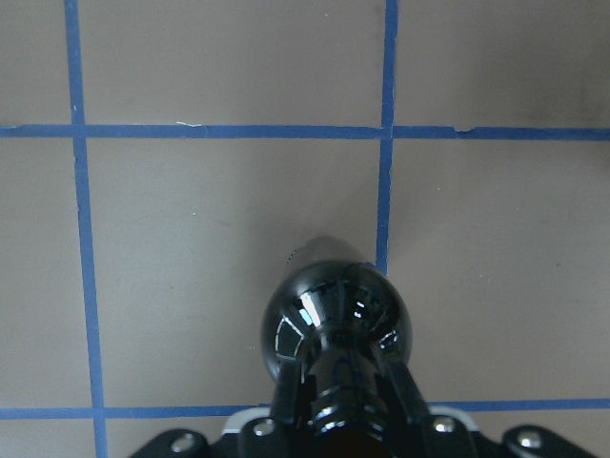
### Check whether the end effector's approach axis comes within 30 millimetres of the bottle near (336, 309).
Yes.

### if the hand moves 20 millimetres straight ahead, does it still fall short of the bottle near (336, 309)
Yes.

